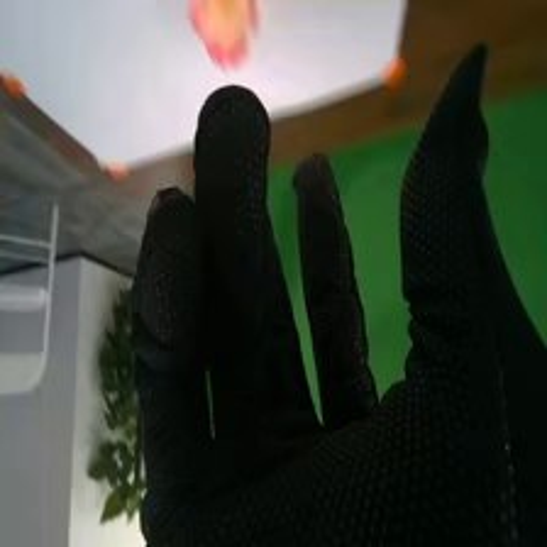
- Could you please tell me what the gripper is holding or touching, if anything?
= The gripper does not appear to be holding or touching anything.
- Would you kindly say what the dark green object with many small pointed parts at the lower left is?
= It looks like a leafy plant.
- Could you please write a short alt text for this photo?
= A black, textured glove-like hand is spread open in front of a blurry indoor scene.
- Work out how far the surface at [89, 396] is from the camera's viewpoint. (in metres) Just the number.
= 2.51
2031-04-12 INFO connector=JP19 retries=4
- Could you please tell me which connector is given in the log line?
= The connector given in the log line is JP19.
